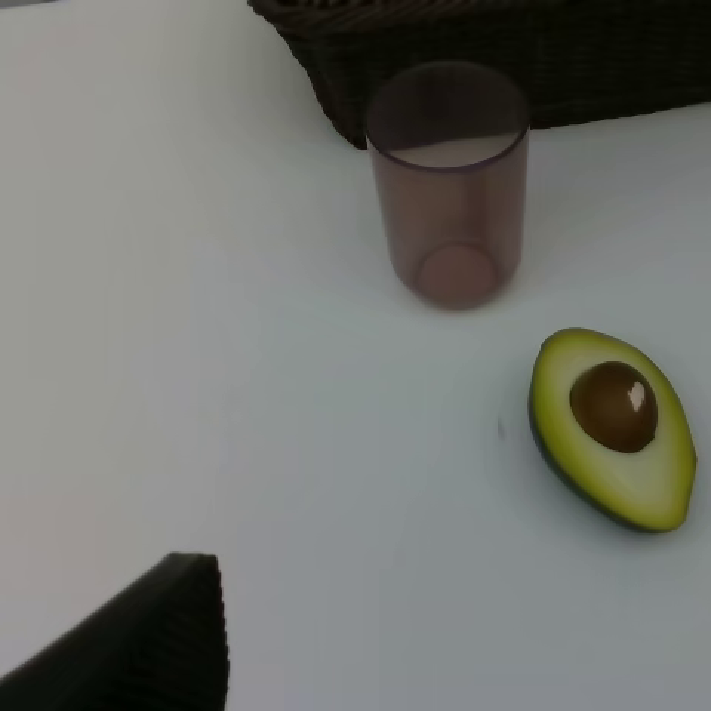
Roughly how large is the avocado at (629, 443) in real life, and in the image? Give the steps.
Actual size: about 8.6 cm
Edges: (540, 353), (687, 501)
Size in pixels = sqrt((687 - 540)^2 + (501 - 353)^2) = 209 px
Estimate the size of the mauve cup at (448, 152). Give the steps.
Actual size: about 11.4 cm
Edges: (448, 62), (448, 307)
Size in pixels = 307 - 62 = 245 px
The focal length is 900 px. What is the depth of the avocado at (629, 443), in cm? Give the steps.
Distance from the camera = focal length * actual size / size in pixels = 900 * 8.6 / 209 = 37.0 cm
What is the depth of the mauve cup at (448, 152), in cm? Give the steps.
Distance from the camera = focal length * actual size / size in pixels = 900 * 11.4 / 245 = 41.9 cm
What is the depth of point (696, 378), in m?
0.425
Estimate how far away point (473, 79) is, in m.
0.387
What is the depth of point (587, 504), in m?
0.386
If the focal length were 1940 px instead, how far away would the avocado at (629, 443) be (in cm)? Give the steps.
Distance from the camera = focal length * actual size / size in pixels = 1940 * 8.6 / 209 = 79.8 cm
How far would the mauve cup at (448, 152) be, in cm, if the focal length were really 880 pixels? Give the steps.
Distance from the camera = focal length * actual size / size in pixels = 880 * 11.4 / 245 = 40.9 cm
